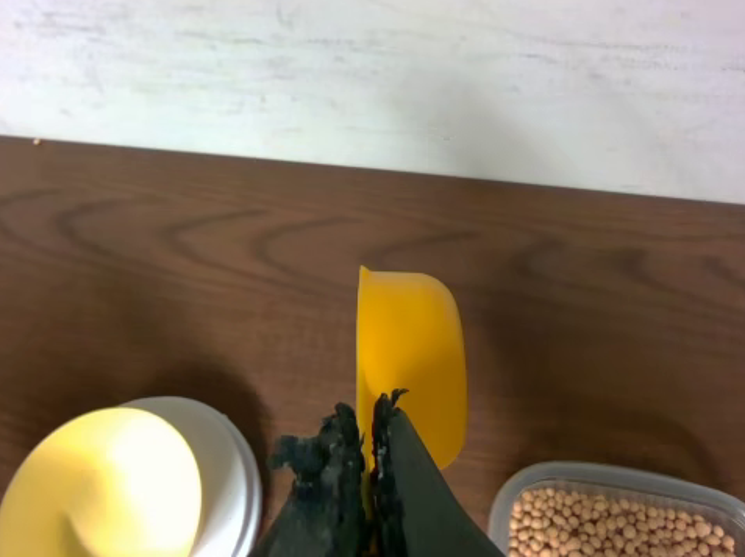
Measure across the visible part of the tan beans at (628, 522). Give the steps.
Real span ≈ 12.3 cm
Edges: (509, 522), (714, 522)
Span in the image = 714 − 509 = 205 px
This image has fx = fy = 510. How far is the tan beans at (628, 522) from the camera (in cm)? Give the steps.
Distance = focal length × real span / span in the image = 510 × 12.3 / 205 = 30.6 cm
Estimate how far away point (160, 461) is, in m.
0.312
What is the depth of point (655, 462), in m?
0.369
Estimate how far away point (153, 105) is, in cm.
48.8
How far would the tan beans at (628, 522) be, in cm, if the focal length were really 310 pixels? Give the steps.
Distance = focal length × real span / span in the image = 310 × 12.3 / 205 = 18.6 cm
